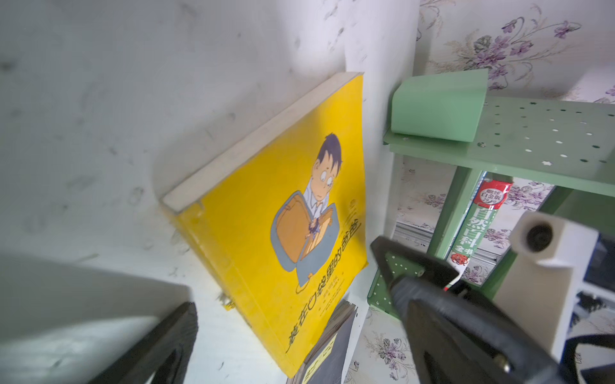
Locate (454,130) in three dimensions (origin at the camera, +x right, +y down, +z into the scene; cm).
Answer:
(18.3, -6.7, 26.3)

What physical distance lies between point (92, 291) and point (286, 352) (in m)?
0.139

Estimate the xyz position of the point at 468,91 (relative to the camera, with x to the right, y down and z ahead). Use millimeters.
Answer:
(184, -102, 240)

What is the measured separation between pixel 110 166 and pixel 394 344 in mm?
940

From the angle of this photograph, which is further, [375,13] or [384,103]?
[384,103]

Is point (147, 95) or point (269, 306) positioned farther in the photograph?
point (269, 306)

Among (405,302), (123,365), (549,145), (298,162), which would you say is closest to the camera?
(123,365)

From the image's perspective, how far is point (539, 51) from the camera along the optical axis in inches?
13.31

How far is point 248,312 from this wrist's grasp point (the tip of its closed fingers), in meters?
0.034

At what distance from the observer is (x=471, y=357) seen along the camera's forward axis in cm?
6.3

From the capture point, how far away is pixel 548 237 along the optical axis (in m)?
0.153

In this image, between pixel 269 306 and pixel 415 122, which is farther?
pixel 415 122

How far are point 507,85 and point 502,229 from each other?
1.579 ft

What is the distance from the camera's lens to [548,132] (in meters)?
0.279

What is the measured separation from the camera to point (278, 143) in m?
0.099

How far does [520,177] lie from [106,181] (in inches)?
13.91

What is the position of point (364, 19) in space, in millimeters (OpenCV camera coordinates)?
(50, -130, 176)

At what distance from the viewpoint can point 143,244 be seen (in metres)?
0.076

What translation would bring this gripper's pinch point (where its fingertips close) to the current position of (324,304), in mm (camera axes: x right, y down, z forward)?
(19, 51, 109)

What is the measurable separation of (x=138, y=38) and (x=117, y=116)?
2.2cm

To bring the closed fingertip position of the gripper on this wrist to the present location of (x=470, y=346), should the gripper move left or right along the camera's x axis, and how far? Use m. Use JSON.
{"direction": "right", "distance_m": 0.052}

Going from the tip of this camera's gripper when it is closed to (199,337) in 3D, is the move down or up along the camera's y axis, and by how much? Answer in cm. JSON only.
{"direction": "down", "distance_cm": 2.0}

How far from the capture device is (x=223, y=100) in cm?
8.7

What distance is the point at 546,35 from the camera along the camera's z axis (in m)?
0.322

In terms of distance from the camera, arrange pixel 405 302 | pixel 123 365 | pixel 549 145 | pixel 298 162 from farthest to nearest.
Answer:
pixel 549 145
pixel 405 302
pixel 298 162
pixel 123 365

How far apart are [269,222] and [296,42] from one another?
0.295 ft

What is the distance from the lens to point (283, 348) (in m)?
0.156
